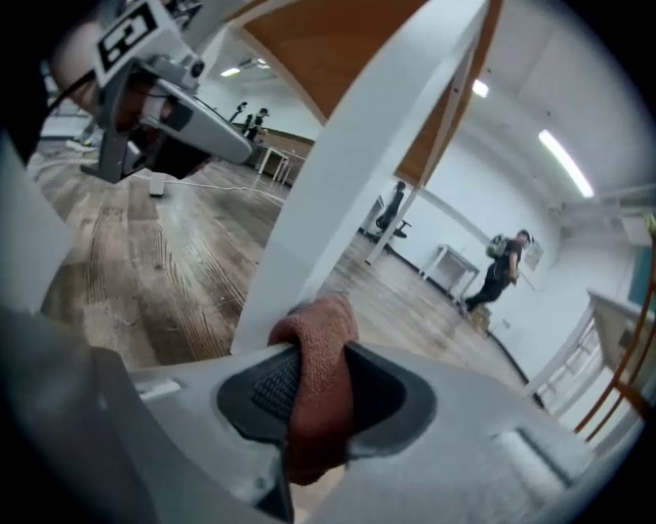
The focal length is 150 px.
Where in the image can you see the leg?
(338,194)

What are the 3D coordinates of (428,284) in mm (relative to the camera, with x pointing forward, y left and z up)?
(2544, -1795, -368)

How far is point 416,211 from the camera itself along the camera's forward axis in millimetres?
2832

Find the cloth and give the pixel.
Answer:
[320, 380]

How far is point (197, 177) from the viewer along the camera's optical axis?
820mm

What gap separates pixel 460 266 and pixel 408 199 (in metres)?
2.71

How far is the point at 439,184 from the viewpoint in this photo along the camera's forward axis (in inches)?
98.34

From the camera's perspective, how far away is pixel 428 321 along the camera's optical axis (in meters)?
0.83

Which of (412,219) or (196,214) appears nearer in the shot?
(196,214)

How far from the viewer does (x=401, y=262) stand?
2.76 meters

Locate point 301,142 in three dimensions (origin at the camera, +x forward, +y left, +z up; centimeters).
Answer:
(350.8, 77.7, 327.1)

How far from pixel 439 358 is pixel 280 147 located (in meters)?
5.39

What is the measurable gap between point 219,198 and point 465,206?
3.74 meters

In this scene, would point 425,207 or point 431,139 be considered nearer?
point 431,139

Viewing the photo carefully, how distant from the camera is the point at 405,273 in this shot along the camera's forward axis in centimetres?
190.5

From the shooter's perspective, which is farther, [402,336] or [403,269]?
[403,269]

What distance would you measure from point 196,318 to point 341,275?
1.867 ft

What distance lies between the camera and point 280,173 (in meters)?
3.81

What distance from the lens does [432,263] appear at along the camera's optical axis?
9.457 feet
